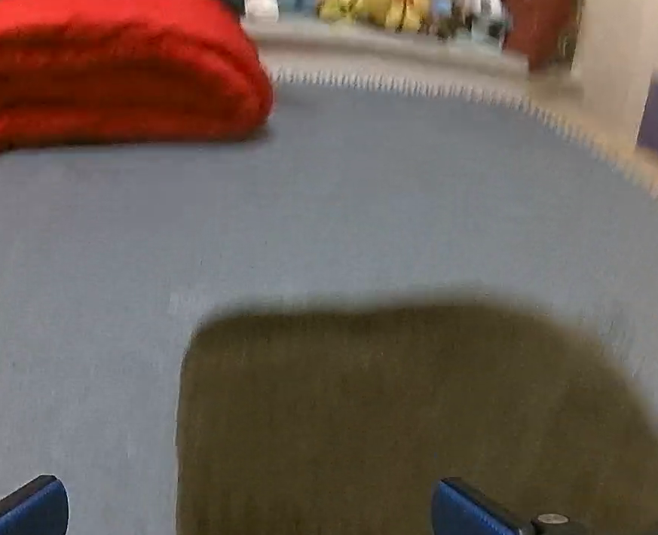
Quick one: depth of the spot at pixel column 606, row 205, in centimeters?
about 104 centimeters
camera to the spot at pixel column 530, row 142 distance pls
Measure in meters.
about 1.31 meters
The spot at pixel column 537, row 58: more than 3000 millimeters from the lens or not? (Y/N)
N
